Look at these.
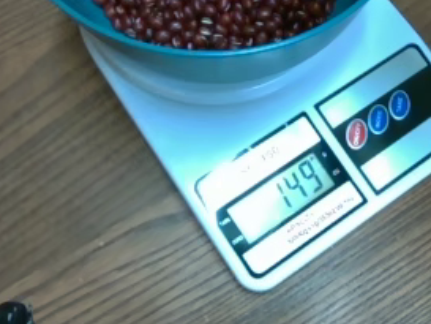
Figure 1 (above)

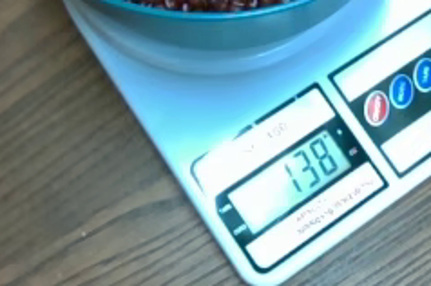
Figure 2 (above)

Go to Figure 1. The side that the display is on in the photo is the right.
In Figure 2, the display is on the right.
